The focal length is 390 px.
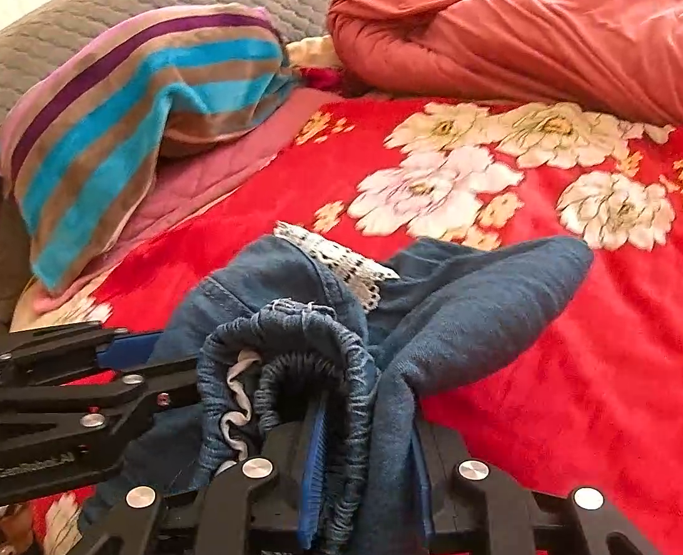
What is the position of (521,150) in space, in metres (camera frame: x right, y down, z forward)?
(0.185, -0.135, 0.355)

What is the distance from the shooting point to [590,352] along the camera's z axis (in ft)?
0.584

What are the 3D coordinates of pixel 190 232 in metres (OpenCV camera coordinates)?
(-0.180, -0.055, 0.431)

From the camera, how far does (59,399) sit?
9.2 centimetres

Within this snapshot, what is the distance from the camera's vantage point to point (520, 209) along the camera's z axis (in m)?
0.284

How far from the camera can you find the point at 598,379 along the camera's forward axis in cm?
16.5

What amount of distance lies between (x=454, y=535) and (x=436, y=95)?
2.105 ft

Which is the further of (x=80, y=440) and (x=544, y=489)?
(x=544, y=489)

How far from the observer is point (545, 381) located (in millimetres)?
176

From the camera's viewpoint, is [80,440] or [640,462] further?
[640,462]

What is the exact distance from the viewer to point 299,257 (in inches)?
6.98

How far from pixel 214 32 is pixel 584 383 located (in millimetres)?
718

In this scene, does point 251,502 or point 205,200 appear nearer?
point 251,502

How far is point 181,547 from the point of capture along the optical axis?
61 mm

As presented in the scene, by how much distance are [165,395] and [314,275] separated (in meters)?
0.084

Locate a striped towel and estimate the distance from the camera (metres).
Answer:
(137, 134), 0.477 metres

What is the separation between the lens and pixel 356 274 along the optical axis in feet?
0.589

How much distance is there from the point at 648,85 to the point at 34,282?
1036mm

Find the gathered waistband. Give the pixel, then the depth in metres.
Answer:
[298,340], 0.116 metres
